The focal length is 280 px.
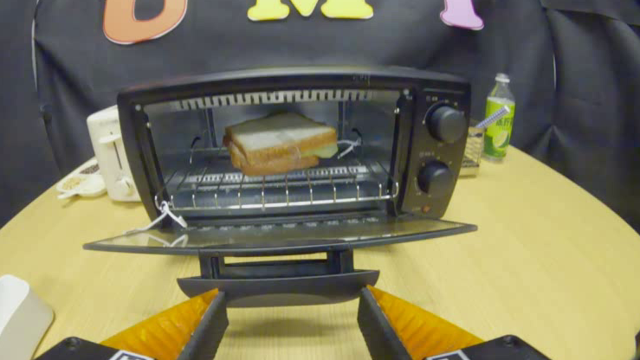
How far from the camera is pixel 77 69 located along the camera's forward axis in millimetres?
513

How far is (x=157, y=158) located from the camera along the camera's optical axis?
0.23m

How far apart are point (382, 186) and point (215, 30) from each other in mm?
617

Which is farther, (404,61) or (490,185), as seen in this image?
(404,61)

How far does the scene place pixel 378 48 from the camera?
652 millimetres

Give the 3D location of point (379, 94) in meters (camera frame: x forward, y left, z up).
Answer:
(0.222, -0.050, 0.081)

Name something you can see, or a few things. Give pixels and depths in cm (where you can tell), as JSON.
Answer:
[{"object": "toaster oven", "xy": [433, 147], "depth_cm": 25.2}, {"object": "green bottle", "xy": [499, 116]}, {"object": "white dish", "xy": [6, 324]}, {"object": "pale wooden table", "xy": [539, 260]}, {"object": "wire rack", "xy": [271, 185]}, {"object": "white appliance", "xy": [107, 151], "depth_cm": 30.1}]

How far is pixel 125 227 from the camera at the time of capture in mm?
309

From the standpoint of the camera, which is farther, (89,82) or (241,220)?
(89,82)

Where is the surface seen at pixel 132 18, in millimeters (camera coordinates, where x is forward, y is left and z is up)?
(511, 485, 513)

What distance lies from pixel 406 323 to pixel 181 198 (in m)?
0.26

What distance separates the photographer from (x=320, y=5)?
23.67 inches

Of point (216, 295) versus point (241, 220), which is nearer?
point (216, 295)

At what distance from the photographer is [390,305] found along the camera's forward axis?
0.12m

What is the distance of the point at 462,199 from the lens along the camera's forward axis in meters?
0.37

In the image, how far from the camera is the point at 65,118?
0.56 metres

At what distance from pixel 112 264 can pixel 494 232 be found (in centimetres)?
45.2

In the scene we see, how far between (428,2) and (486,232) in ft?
2.39
